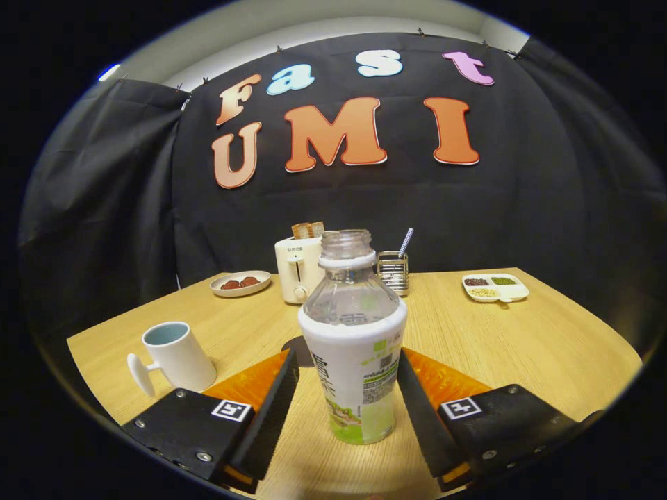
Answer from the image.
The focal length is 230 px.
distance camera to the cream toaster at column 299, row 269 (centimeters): 44.0
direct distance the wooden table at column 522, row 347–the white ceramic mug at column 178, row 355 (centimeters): 43.7
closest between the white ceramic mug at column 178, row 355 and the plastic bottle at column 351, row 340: plastic bottle
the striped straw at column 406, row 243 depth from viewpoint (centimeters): 53.5
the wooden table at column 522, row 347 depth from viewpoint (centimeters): 20.1
